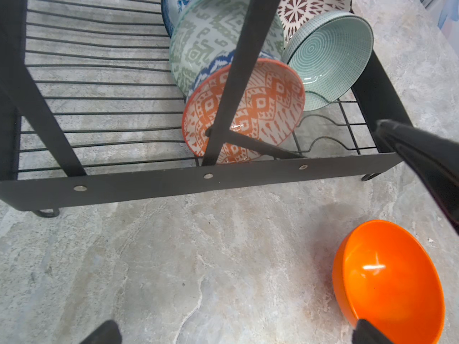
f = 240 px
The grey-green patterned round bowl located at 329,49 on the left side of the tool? No.
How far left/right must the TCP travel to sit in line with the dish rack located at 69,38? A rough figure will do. 0.19 metres left.
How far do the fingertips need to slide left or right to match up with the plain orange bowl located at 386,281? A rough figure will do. 0.16 metres right.
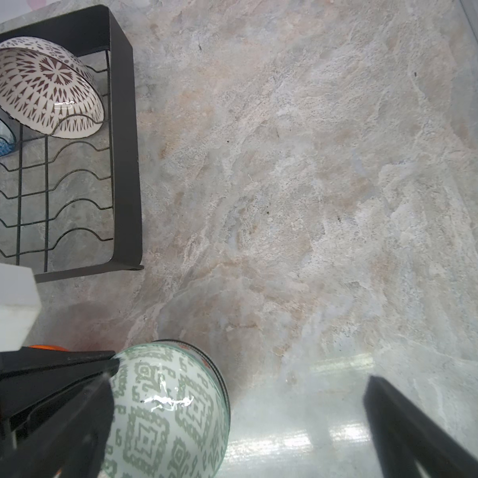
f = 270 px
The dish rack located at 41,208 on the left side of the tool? Yes.
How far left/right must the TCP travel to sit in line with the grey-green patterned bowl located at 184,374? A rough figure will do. 0.03 metres left.
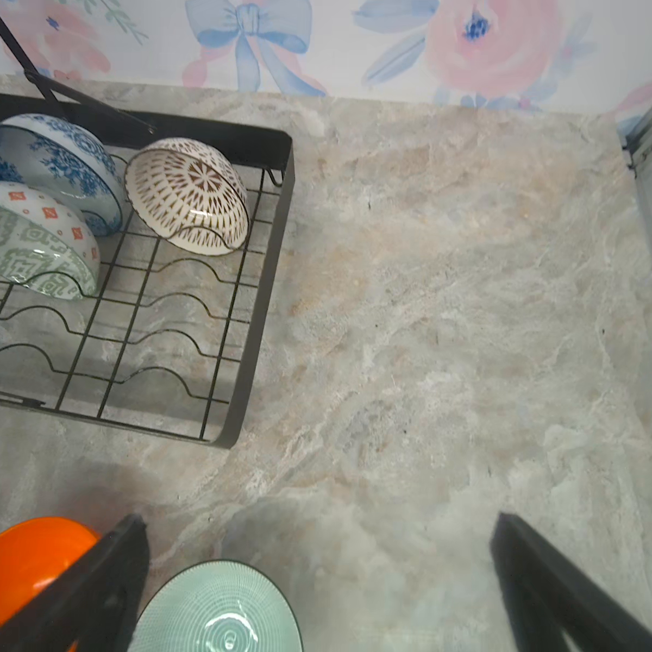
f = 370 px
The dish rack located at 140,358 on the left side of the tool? Yes.
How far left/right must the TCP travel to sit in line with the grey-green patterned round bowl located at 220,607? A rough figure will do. 0.07 metres left.
